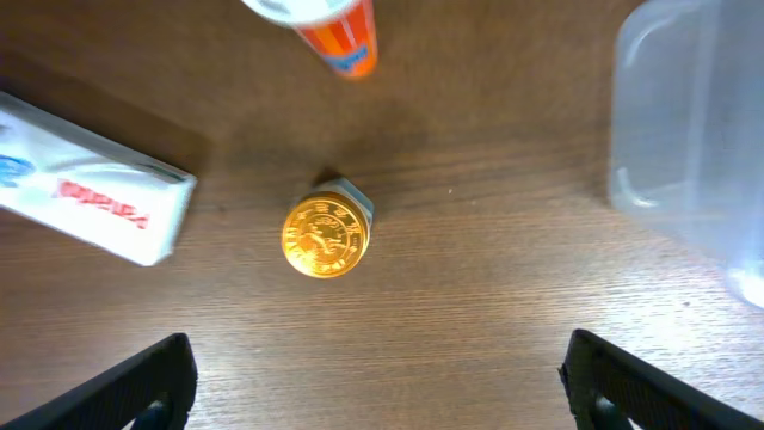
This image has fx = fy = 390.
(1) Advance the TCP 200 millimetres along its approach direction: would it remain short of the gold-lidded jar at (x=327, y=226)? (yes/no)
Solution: No.
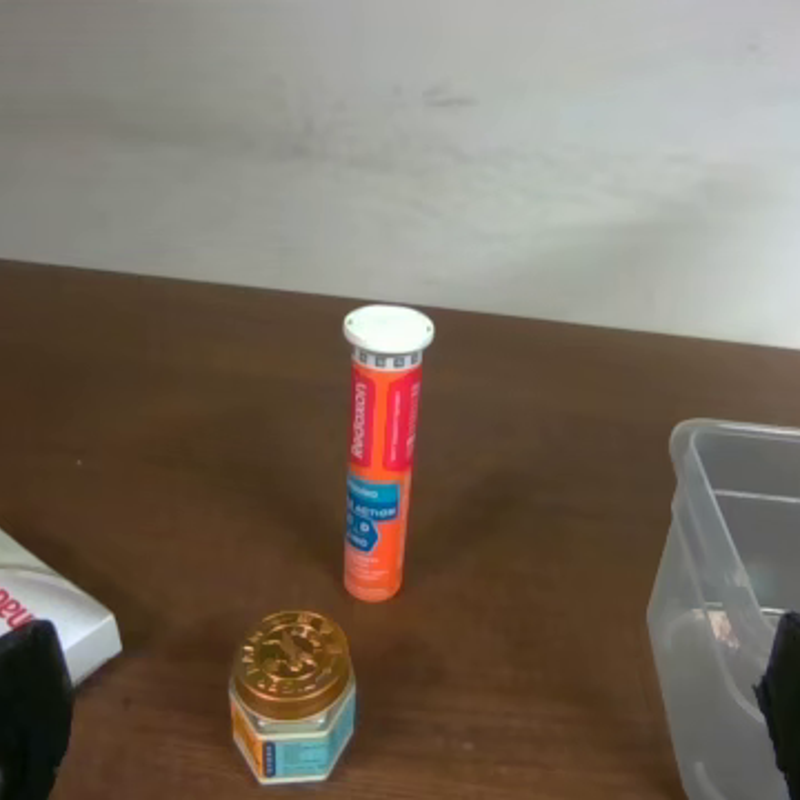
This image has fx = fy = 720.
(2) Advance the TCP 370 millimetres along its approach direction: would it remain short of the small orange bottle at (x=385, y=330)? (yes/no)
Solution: No.
